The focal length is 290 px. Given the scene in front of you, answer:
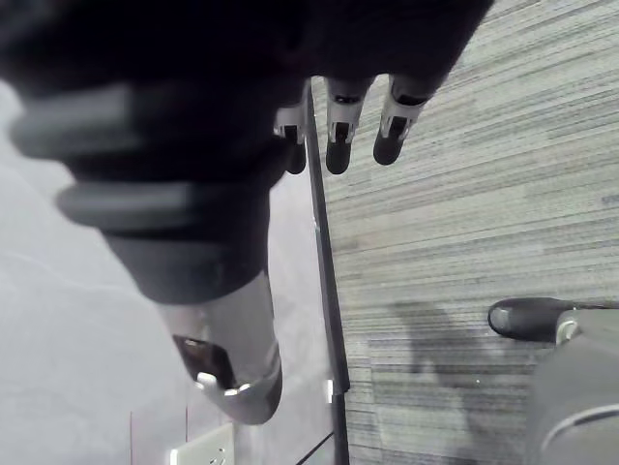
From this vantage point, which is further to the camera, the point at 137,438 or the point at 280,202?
the point at 280,202

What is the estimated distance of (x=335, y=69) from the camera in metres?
0.06

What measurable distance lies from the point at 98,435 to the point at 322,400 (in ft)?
1.40

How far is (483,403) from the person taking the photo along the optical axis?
20.46 inches

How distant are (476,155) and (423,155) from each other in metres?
0.11

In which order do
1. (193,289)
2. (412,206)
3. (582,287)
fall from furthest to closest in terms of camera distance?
(412,206) > (582,287) > (193,289)

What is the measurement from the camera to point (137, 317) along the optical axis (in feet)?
0.98

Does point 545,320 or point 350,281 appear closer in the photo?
point 545,320

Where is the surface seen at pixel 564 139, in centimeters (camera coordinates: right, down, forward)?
(48.6, -18.9, 53.1)

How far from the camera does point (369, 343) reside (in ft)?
2.11

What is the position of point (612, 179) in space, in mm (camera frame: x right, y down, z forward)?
(530, -107, 484)

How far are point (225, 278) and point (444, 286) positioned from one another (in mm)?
616

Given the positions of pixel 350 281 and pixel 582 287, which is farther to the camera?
pixel 350 281

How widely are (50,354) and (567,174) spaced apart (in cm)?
76.8

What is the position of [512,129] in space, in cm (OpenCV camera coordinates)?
(42.2, -22.7, 58.0)

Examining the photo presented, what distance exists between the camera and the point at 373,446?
59.5 centimetres

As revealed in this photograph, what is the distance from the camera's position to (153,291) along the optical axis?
61 millimetres

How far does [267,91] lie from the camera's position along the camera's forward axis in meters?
0.05

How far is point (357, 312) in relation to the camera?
670 mm

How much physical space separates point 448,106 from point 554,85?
0.19 m

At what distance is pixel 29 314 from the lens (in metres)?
0.23

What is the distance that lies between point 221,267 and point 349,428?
2.299ft

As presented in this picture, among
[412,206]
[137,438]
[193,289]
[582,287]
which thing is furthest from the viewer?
[412,206]
